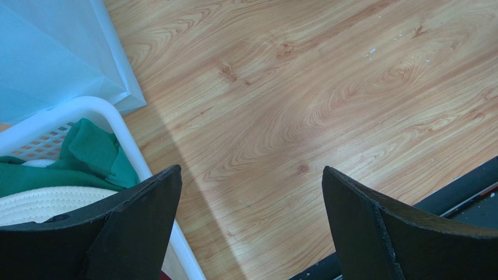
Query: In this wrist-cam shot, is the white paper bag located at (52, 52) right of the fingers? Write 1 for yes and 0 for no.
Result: 0
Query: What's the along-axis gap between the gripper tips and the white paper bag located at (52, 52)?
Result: I'd say 9.4 centimetres.
